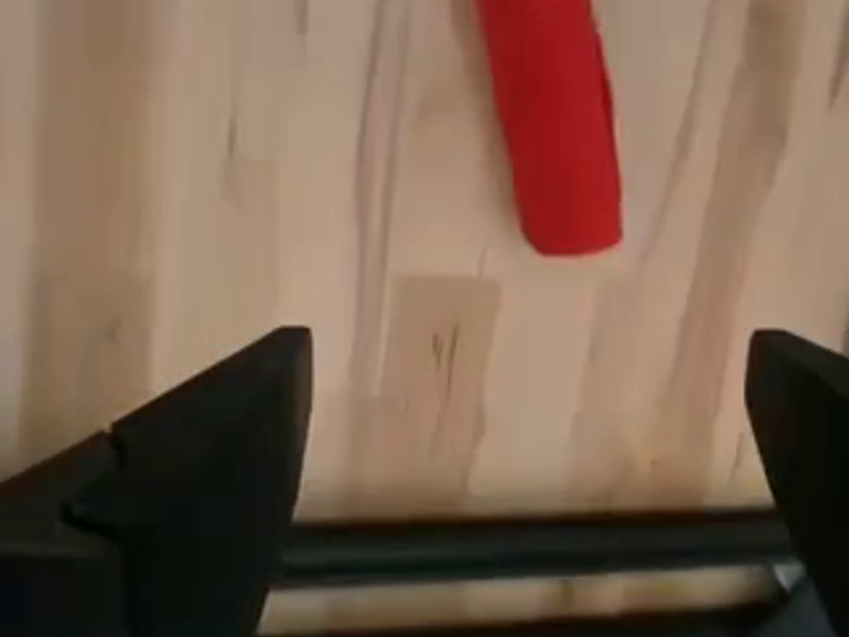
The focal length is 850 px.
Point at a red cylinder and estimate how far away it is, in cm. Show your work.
Position in the image: (554, 111)
Edges: (496, 121), (612, 99)
Apparent span = sqrt((612 - 496)^2 + (121 - 99)^2) = 118 px
Actual span: about 4.3 cm
Depth = focal length * actual span / apparent span = 850 * 4.3 / 118 = 31.0 cm
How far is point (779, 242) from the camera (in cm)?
36.8
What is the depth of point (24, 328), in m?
0.29
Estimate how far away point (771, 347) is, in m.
0.10
